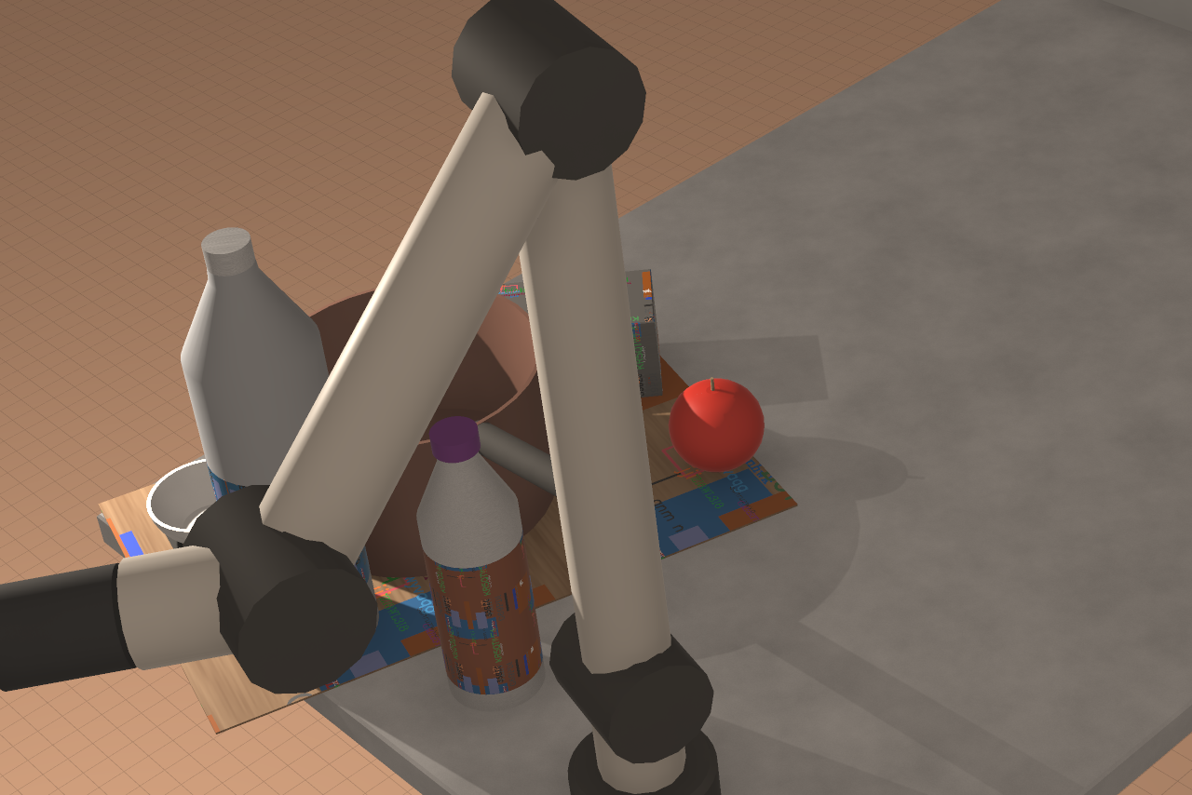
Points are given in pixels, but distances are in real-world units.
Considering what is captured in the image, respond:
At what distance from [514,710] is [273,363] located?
278mm

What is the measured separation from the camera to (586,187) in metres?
1.201

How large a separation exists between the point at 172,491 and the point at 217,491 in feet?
0.707

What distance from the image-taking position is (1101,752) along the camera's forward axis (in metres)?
1.481

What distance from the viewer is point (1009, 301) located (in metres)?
1.877

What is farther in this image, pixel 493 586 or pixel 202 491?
pixel 202 491

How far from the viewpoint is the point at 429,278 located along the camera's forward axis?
1145 millimetres

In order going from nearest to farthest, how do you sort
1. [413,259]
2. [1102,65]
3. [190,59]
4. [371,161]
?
[413,259] → [1102,65] → [371,161] → [190,59]

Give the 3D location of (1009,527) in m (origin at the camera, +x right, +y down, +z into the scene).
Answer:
(0.283, 0.089, 1.660)

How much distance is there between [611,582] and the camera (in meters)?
1.348

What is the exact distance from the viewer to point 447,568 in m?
1.500

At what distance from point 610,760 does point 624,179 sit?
87.20 inches

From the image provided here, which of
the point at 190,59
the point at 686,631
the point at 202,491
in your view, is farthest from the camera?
the point at 190,59

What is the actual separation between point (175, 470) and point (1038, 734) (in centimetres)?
65.4

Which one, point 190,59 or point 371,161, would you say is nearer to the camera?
point 371,161

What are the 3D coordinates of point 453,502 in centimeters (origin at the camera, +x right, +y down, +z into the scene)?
(-8.7, 6.4, 148.0)

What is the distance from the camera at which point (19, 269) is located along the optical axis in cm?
356.3

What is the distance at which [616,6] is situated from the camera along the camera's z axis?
13.238ft

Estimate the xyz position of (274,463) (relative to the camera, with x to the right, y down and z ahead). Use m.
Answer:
(-0.201, 0.041, 1.517)

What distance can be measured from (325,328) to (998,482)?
1.628ft

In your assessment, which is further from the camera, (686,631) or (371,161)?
(371,161)

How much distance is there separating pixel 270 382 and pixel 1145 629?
22.90 inches

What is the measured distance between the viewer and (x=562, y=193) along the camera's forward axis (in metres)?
1.198
